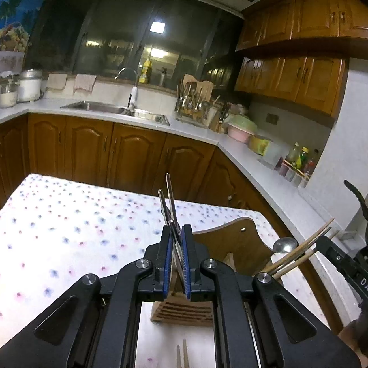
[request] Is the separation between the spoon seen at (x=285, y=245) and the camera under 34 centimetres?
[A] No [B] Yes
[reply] B
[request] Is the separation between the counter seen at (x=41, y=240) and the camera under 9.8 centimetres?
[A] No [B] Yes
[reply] A
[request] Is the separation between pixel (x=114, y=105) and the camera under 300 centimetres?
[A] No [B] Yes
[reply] B
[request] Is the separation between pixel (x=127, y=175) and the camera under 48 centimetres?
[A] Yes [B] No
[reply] B
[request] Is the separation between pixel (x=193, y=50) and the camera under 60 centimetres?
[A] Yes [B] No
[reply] B
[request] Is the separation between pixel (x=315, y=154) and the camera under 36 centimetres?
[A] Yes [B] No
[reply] B
